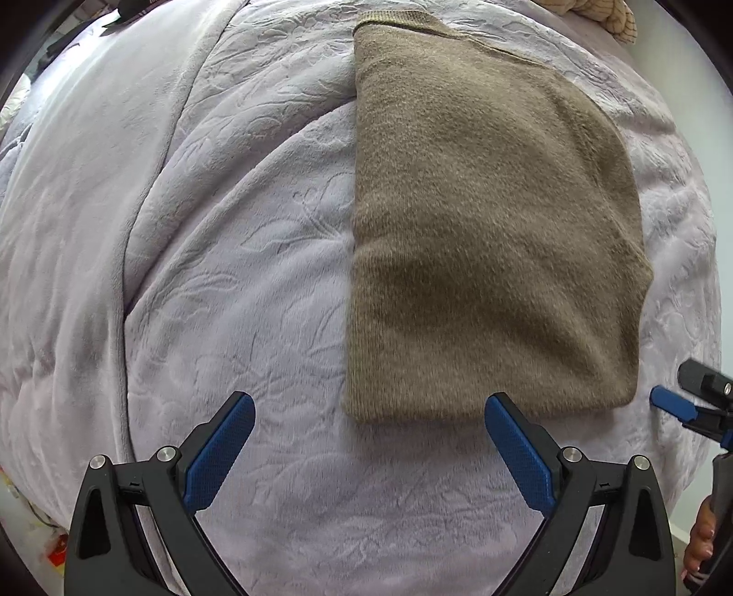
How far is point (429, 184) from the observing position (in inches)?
6.23

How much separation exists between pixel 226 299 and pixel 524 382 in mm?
205

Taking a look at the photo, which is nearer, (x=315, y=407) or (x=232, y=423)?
(x=232, y=423)

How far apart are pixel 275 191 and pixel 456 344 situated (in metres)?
0.160

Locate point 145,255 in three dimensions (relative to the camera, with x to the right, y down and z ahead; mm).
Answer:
(-182, -49, 178)

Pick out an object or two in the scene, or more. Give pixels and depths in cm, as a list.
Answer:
- folded sweater (486, 239): 15.0 cm

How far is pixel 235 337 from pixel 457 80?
0.257m

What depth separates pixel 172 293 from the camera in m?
0.181

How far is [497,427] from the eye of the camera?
0.313 feet

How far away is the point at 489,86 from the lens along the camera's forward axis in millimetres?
158

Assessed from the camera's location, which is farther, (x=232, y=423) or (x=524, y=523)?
(x=524, y=523)

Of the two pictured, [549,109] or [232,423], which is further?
[549,109]

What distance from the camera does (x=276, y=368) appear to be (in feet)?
0.592

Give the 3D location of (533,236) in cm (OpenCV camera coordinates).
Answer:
(10.4, -4.9, 15.2)

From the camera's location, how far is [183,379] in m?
0.177

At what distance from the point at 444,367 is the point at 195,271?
0.184 meters

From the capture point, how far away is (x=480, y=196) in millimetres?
155

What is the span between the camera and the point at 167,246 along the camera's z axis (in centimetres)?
18.3
